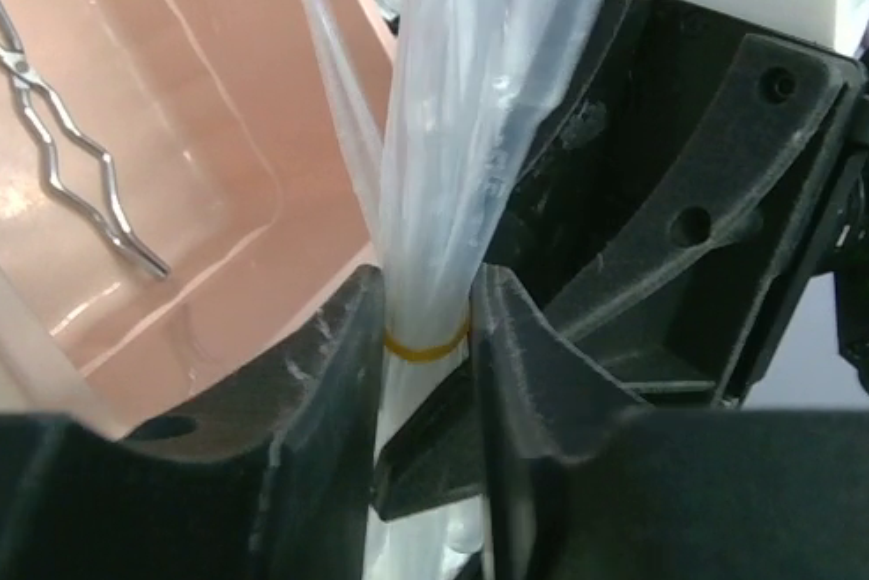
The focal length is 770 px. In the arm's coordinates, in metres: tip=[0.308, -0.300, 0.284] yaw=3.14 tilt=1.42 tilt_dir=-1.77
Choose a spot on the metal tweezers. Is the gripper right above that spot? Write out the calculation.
Metal tweezers: at (4, 43)
Spot straight below the gripper: (433, 281)
Offset right in the picture ~ -0.012 m
Offset up in the picture ~ 0.167 m
Picture right, in the arm's axes = (cos(yaw), sin(yaw)) = (cos(3.14), sin(3.14)) = (-1.000, 0.002)
Picture up, in the arm's axes = (-sin(yaw), cos(yaw)) = (-0.002, -1.000)
Move = offset right * picture right + offset up * picture up = -0.012 * (-1.000, 0.002) + 0.167 * (-0.002, -1.000) = (0.012, -0.167) m
New position = tip + move = (0.308, -0.300) + (0.012, -0.167) = (0.320, -0.467) m
Distance to move = sqrt(0.012**2 + (-0.167)**2) = 0.167 m
Lined up (within 0.02 m)? 0.167 >= 0.02, so no
